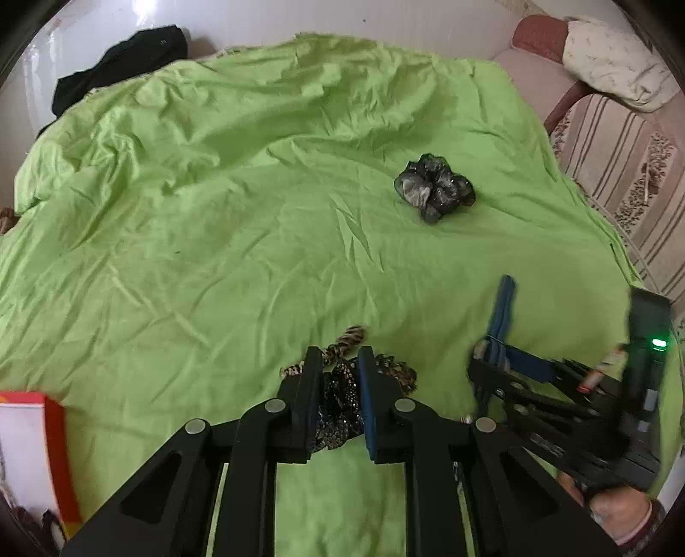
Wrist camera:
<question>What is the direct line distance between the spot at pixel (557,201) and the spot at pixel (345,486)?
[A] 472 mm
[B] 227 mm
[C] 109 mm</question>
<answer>A</answer>
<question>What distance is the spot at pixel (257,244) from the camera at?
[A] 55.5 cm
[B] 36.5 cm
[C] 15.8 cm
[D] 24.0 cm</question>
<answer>D</answer>
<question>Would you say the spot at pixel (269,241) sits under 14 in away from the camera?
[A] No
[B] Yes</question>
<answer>B</answer>
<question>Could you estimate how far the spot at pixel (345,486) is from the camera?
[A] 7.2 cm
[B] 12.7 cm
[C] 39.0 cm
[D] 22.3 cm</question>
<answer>B</answer>
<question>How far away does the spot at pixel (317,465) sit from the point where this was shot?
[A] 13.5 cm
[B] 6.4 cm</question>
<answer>A</answer>
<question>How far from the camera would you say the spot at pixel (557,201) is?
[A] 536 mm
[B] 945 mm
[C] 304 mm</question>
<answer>C</answer>
